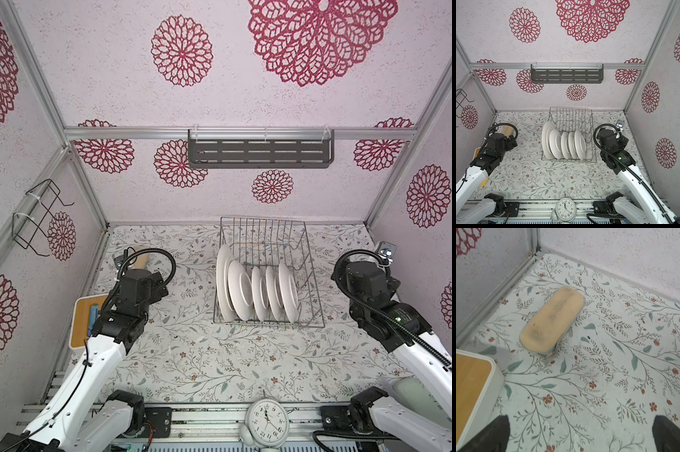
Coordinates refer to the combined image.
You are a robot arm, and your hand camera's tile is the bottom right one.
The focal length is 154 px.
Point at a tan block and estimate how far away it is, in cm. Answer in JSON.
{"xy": [552, 318], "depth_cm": 32.2}
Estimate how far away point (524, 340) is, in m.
0.29
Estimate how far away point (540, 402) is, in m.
0.28
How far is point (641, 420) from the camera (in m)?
0.29
